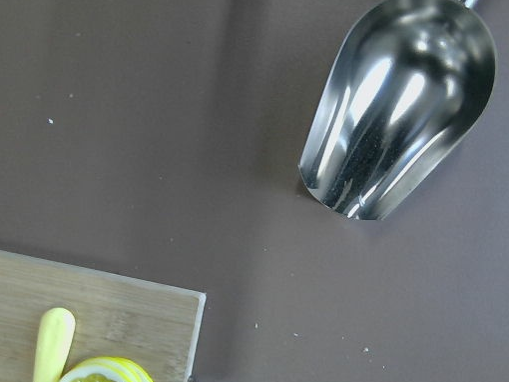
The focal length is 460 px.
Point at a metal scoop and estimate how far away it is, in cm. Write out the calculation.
Position in the image: (397, 100)
Edge pixels: (332, 68), (469, 129)
Size in pixels = sqrt((469 - 332)**2 + (129 - 68)**2) = 150 px
Real size ~ 9.5 cm
Depth = focal length * real size / size in pixels = 460 * 9.5 / 150 = 29.1 cm
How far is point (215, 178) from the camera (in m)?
0.33
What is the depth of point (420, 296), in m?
0.33
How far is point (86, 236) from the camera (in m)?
0.33
